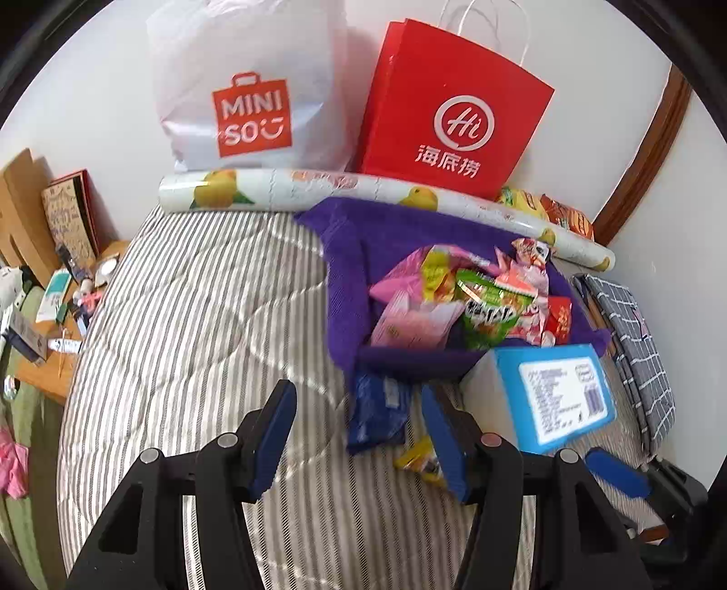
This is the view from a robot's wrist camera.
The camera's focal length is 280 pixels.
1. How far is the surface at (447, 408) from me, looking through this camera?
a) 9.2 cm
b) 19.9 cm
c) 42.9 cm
a
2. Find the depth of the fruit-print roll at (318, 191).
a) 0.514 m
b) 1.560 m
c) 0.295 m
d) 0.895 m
c
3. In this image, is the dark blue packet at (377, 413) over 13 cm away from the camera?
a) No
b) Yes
b
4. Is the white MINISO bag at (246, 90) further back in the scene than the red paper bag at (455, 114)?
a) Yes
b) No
b
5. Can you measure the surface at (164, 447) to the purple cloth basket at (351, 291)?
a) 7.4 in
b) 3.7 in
a
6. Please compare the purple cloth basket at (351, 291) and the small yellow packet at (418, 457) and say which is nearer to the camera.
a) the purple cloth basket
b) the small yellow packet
b
